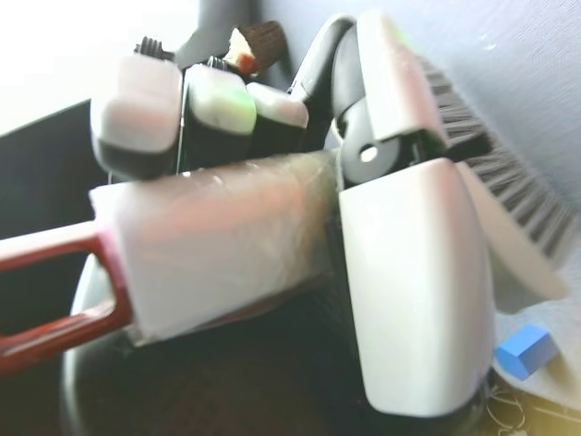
* **camera depth of point (226, 30):** 46 centimeters.
* **point (502, 353) → point (226, 30) length:** 54 centimeters.
* **point (570, 286) distance from viewpoint:** 19 centimeters.
* **camera-to-point (302, 48) distance:** 37 centimeters.
* **camera range to point (527, 389):** 27 centimeters.
